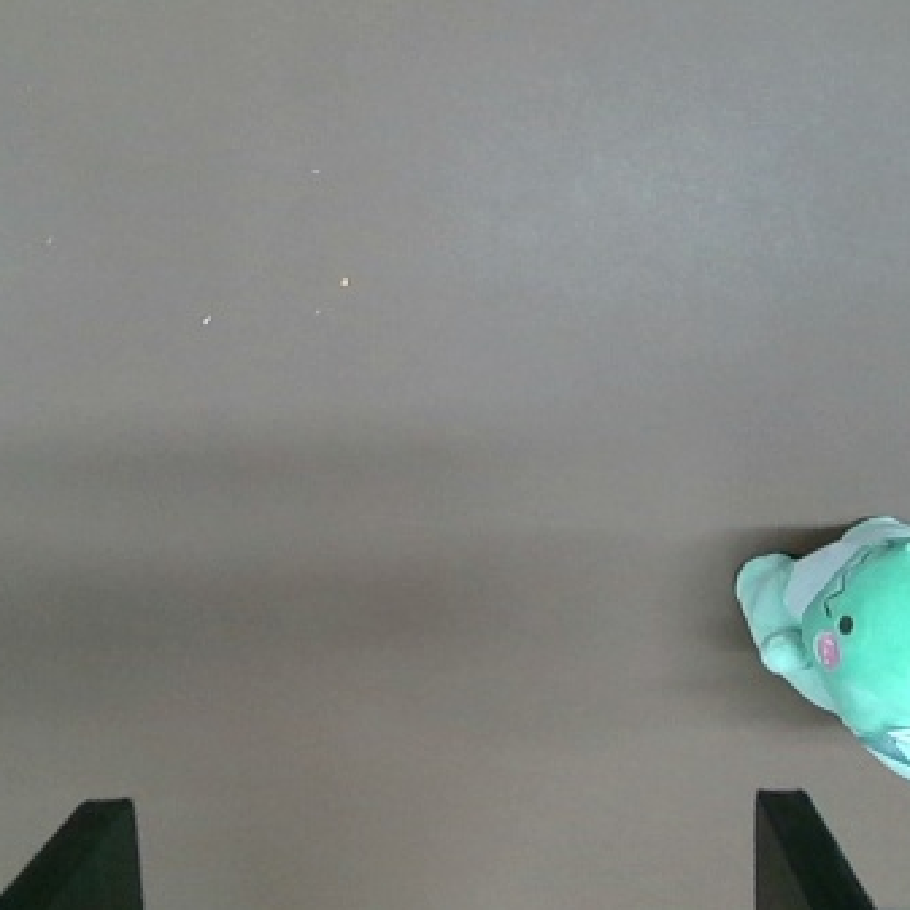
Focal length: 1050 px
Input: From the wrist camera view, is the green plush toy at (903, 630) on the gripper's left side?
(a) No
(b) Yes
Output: a
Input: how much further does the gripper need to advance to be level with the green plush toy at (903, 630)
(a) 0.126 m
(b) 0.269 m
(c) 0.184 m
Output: b
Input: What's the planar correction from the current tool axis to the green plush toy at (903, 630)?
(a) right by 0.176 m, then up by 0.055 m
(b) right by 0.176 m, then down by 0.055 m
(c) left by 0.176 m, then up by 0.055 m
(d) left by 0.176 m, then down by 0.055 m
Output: b
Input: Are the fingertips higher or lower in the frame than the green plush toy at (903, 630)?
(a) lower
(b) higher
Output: a
